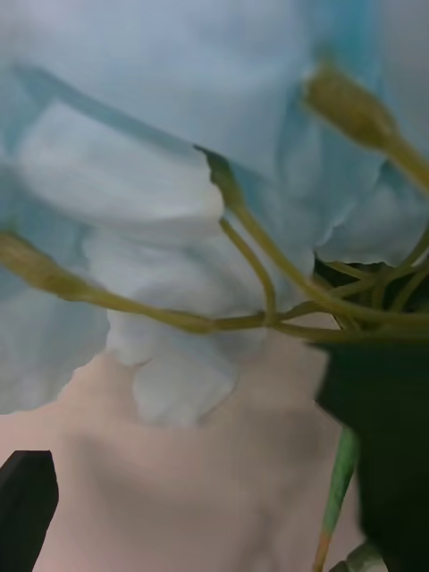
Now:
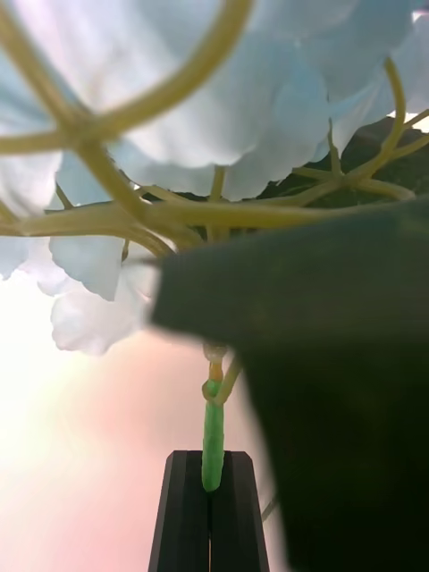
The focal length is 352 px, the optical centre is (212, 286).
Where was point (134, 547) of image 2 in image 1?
out of view
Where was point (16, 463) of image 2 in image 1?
out of view
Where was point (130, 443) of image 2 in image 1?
out of view
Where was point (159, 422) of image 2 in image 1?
out of view
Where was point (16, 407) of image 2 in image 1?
out of view
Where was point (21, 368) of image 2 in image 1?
out of view
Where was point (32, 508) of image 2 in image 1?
out of view
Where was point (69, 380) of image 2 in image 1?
out of view
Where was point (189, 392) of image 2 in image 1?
out of view
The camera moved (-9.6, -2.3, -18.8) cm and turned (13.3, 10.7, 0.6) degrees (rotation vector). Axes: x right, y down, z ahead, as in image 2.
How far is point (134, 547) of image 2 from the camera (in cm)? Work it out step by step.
Match in image 1: out of view, so can't triangulate
Depth by eye: about 27.7 cm
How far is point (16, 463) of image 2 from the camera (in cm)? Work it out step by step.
Match in image 1: out of view, so can't triangulate
Depth by eye: about 26.7 cm
